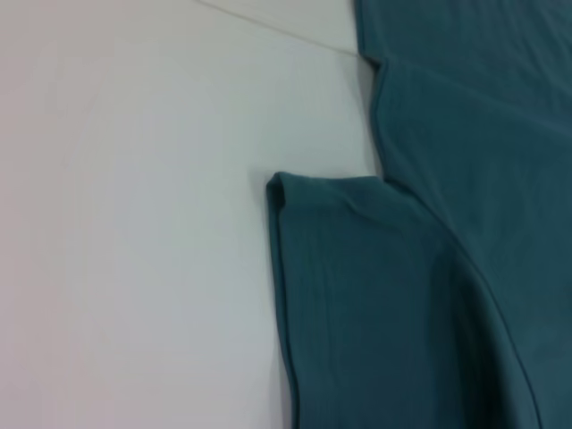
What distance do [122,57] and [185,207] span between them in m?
0.087

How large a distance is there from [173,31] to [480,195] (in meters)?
0.199

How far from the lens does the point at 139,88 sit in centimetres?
26.4

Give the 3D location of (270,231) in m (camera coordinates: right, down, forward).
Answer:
(-0.005, 0.006, 0.253)

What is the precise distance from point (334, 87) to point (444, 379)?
17.7 centimetres

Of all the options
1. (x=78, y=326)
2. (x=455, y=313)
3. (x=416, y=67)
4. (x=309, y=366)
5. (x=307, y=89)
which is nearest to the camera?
(x=78, y=326)

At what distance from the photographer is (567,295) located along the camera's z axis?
30.9 centimetres

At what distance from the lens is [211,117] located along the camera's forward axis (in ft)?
0.899

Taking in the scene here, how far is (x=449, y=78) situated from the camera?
0.383 meters

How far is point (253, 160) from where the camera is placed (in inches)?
10.67

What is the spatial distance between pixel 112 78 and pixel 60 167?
0.059 meters

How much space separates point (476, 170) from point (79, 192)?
0.236m

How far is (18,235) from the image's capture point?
0.203 metres

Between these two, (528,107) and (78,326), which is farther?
(528,107)

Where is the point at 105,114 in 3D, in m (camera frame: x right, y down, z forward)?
(-0.079, -0.047, 0.247)

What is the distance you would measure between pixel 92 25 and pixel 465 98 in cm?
24.4

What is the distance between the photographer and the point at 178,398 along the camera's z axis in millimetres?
197

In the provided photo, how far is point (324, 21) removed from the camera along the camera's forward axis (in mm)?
359

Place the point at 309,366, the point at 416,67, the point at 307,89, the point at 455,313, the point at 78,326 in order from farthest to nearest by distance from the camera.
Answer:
the point at 416,67, the point at 307,89, the point at 455,313, the point at 309,366, the point at 78,326

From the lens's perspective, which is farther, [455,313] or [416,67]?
[416,67]

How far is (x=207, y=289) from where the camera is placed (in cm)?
22.4

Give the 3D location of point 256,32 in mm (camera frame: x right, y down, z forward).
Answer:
(-14, -110, 323)

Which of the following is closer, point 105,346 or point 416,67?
point 105,346
